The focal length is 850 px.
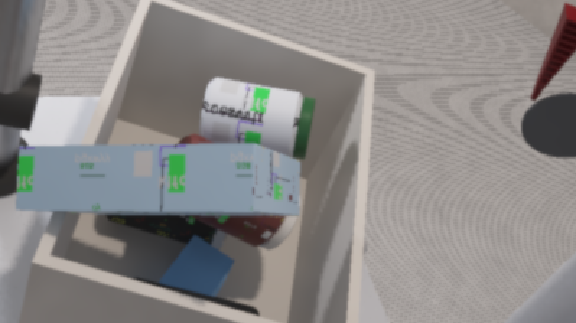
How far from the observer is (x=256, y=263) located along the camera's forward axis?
108.4cm

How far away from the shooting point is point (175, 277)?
0.957 m

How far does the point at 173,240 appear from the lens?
3.420 feet

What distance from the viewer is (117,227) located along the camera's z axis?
41.31 inches

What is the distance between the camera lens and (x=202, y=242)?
0.998 metres

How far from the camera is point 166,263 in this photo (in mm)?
1040

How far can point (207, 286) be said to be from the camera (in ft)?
3.162

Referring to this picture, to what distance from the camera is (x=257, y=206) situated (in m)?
0.717

